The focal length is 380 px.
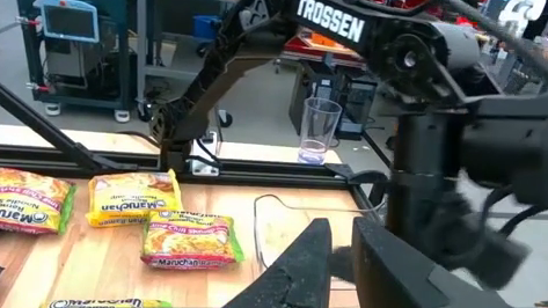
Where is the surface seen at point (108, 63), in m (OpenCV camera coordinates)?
(-1.127, -0.620, 2.661)

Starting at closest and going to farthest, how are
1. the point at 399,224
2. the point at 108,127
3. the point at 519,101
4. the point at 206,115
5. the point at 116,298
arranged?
the point at 519,101
the point at 399,224
the point at 116,298
the point at 206,115
the point at 108,127

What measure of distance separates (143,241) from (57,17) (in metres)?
2.160

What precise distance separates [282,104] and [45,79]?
74.33 inches

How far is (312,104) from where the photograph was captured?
87.3 centimetres

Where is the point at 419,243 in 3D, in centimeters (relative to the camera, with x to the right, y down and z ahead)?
(11.4, 7.0, 28.1)

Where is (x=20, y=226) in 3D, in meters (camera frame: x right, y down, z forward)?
(-0.346, 0.100, 0.530)

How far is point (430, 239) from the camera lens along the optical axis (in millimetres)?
279

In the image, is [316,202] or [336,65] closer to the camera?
[316,202]

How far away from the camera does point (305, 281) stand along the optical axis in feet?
0.215

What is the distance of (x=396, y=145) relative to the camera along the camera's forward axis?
0.307 metres

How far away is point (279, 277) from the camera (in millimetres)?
68

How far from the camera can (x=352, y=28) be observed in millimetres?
327

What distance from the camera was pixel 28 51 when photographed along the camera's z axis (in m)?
2.391

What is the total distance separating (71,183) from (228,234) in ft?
0.901

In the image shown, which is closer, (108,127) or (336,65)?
(108,127)

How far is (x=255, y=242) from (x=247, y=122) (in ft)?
8.313

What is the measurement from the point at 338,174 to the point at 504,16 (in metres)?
3.208

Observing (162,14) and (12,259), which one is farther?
(162,14)

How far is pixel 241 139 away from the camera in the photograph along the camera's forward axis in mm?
2814

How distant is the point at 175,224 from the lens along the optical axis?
0.571m

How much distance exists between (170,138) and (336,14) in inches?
16.46

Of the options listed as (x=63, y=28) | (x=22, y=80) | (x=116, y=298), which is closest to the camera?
(x=116, y=298)
